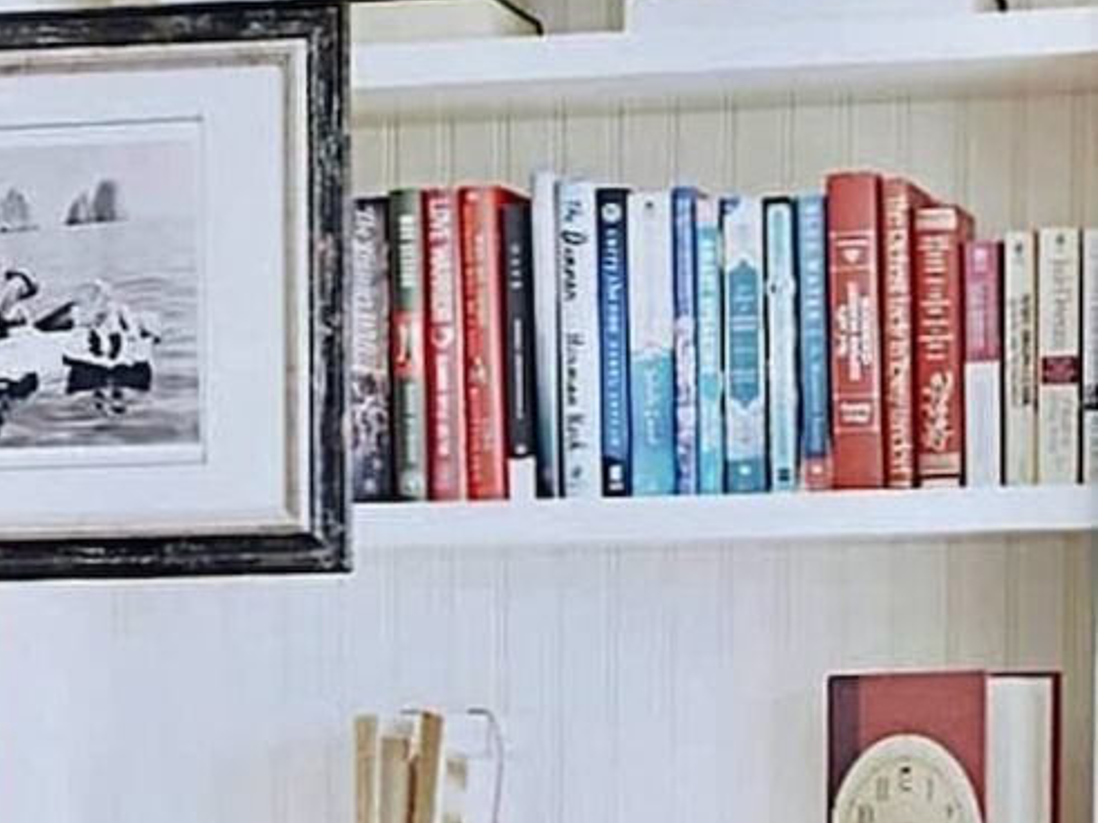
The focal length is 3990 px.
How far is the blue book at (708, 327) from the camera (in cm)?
269.5
